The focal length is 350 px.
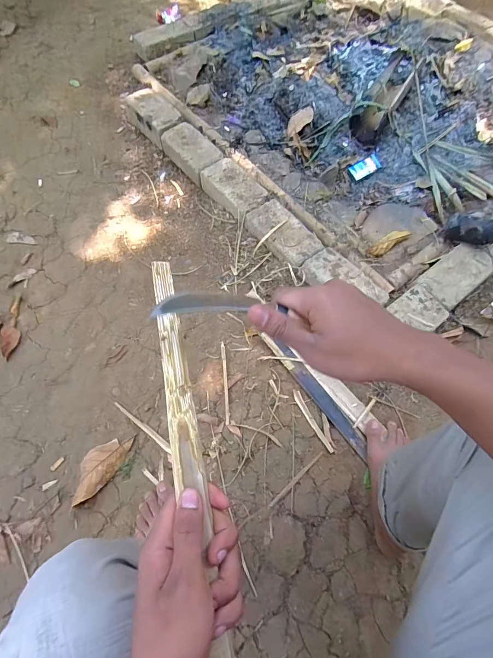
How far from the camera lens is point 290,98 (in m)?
1.222

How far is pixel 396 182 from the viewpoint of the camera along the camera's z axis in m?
1.188

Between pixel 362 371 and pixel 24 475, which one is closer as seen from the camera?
pixel 362 371

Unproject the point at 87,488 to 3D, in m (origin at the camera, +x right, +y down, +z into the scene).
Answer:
(-0.314, 0.313, 0.697)

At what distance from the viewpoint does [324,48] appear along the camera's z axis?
141.3 centimetres

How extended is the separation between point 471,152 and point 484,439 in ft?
4.238

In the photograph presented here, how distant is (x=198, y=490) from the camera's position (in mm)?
278

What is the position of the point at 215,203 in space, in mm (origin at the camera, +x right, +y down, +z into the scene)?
(-93, -376, 1066)

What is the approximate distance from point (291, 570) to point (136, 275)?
2.543ft

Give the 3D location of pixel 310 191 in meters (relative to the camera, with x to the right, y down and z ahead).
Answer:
(0.187, -0.403, 1.040)

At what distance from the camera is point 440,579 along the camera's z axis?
1.147 ft

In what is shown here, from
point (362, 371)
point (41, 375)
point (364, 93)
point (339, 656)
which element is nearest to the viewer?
point (362, 371)

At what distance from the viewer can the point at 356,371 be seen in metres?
0.280

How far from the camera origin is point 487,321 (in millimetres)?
881

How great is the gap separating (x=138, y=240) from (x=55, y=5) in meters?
1.628

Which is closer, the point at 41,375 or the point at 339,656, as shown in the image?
the point at 339,656

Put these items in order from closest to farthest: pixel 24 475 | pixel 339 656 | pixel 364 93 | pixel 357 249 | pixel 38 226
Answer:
pixel 339 656
pixel 24 475
pixel 357 249
pixel 38 226
pixel 364 93

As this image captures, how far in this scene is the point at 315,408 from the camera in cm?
77.5

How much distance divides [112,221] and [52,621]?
3.223ft

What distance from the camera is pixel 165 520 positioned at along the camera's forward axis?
0.863 feet

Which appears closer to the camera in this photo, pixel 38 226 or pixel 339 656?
pixel 339 656

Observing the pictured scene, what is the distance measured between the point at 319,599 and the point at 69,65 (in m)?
1.912

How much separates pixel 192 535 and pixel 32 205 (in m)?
1.168
